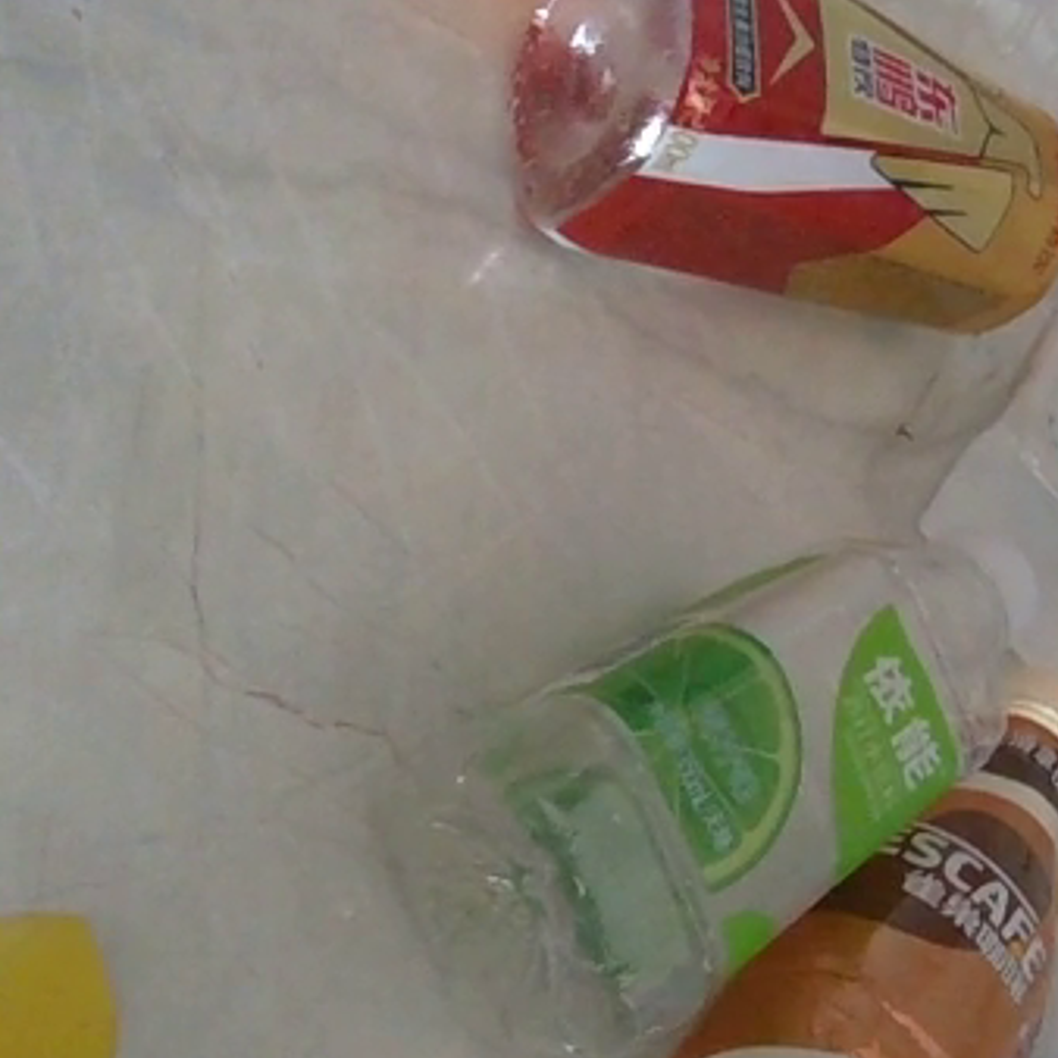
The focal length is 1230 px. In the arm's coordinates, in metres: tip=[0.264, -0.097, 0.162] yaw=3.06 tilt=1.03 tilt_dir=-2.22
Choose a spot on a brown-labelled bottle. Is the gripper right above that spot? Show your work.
Brown-labelled bottle: at (903, 981)
Spot straight below the gripper: (117, 978)
Gap right in the image ≈ 0.120 m
Gap up in the image ≈ -0.001 m
Image right, in the arm's axes = (cos(yaw), sin(yaw)) = (cos(3.06), sin(3.06)) = (-0.997, 0.082)
Image up, in the arm's axes = (-sin(yaw), cos(yaw)) = (-0.082, -0.997)
Move = gap right * image right + gap up * image up = 0.120 * (-0.997, 0.082) + (-0.001) * (-0.082, -0.997) = (-0.120, 0.011) m
New position = tip + move = (0.264, -0.097) + (-0.120, 0.011) = (0.144, -0.086) m
Distance to move = sqrt((-0.120)^2 + 0.011^2) = 0.121 m
Lined up (within 0.02 m)? 0.121 >= 0.02, so no
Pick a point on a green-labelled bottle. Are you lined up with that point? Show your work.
Green-labelled bottle: at (730, 777)
Spot straight below the gripper: (117, 978)
Gap right in the image ≈ 0.078 m
Gap up in the image ≈ 0.031 m
Image right, in the arm's axes = (cos(yaw), sin(yaw)) = (cos(3.06), sin(3.06)) = (-0.997, 0.082)
Image up, in the arm's axes = (-sin(yaw), cos(yaw)) = (-0.082, -0.997)
Move = gap right * image right + gap up * image up = 0.078 * (-0.997, 0.082) + 0.031 * (-0.082, -0.997) = (-0.080, -0.025) m
New position = tip + move = (0.264, -0.097) + (-0.080, -0.025) = (0.184, -0.122) m
Distance to move = sqrt((-0.080)^2 + (-0.025)^2) = 0.084 m
Lined up (within 0.02 m)? 0.084 >= 0.02, so no
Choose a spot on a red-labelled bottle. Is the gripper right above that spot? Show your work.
Red-labelled bottle: at (793, 120)
Spot straight below the gripper: (117, 978)
Gap right in the image ≈ 0.085 m
Gap up in the image ≈ 0.163 m
Image right, in the arm's axes = (cos(yaw), sin(yaw)) = (cos(3.06), sin(3.06)) = (-0.997, 0.082)
Image up, in the arm's axes = (-sin(yaw), cos(yaw)) = (-0.082, -0.997)
Move = gap right * image right + gap up * image up = 0.085 * (-0.997, 0.082) + 0.163 * (-0.082, -0.997) = (-0.098, -0.156) m
New position = tip + move = (0.264, -0.097) + (-0.098, -0.156) = (0.166, -0.253) m
Distance to move = sqrt((-0.098)^2 + (-0.156)^2) = 0.184 m
Lined up (within 0.02 m)? 0.184 >= 0.02, so no
